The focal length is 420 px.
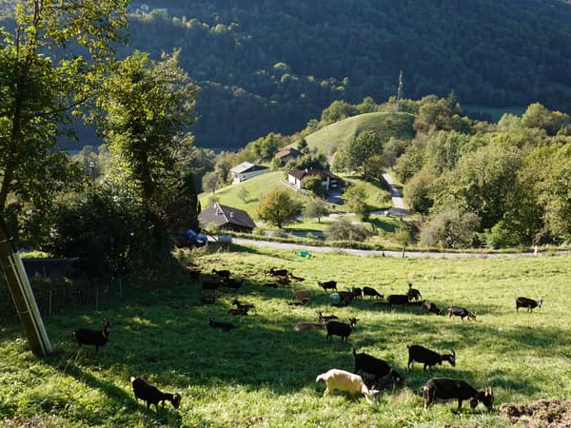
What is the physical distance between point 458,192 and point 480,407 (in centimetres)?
6082

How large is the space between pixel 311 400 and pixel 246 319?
9.86 m

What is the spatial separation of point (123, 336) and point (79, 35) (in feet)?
44.6

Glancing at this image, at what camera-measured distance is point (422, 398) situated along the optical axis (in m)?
9.64

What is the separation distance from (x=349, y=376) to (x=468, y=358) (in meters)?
4.94

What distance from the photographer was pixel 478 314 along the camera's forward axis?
20135 millimetres

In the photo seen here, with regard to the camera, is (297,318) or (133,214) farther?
(133,214)

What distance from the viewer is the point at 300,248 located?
50.5m

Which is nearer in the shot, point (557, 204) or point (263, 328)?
point (263, 328)

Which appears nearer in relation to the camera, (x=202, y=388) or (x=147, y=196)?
(x=202, y=388)

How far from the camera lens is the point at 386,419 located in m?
8.86

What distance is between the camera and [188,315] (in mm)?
20433

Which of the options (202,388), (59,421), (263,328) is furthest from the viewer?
(263,328)

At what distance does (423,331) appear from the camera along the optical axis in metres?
16.5

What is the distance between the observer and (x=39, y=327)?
12644 mm

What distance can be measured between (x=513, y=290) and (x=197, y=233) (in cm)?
3409

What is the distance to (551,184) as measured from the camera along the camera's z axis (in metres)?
52.4

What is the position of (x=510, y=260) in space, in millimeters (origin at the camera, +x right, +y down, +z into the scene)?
(19833, 4074, 35650)

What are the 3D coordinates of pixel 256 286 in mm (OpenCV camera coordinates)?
(-1829, 4727, 27736)

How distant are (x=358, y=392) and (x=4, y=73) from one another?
17.8m

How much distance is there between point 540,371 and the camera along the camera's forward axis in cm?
1122

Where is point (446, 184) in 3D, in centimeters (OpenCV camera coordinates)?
(2918, -524, 7415)

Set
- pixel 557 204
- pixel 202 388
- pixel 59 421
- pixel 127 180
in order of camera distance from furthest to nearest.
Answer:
1. pixel 557 204
2. pixel 127 180
3. pixel 202 388
4. pixel 59 421
